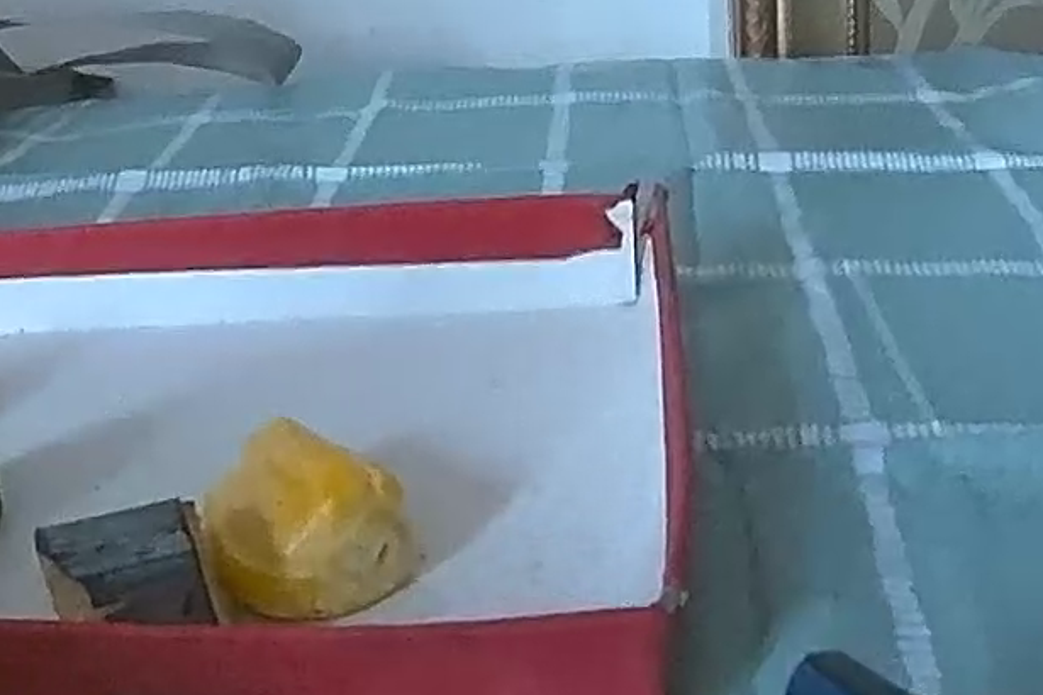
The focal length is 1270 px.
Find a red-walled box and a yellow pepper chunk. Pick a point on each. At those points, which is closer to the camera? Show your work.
Red-walled box: pixel (492, 344), depth: about 36.1 cm
Yellow pepper chunk: pixel (304, 521), depth: about 25.6 cm
Compare the depths: 25.6 < 36.1
Closer: yellow pepper chunk
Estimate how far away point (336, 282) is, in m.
0.39
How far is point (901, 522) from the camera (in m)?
0.27
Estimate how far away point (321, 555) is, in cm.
25.5
